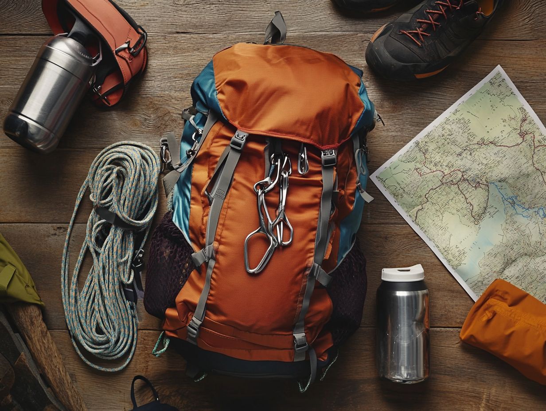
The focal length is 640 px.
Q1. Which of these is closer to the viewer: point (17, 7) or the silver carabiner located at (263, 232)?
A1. The silver carabiner located at (263, 232).

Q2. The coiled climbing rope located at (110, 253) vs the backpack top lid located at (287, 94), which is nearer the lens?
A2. The backpack top lid.

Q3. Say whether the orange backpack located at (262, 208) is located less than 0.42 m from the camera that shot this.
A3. No.

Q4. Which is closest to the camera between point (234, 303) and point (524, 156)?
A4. Point (234, 303).

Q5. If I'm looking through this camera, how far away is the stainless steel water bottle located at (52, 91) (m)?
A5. 1.083 m.

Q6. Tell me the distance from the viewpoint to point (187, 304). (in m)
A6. 1.020 m.

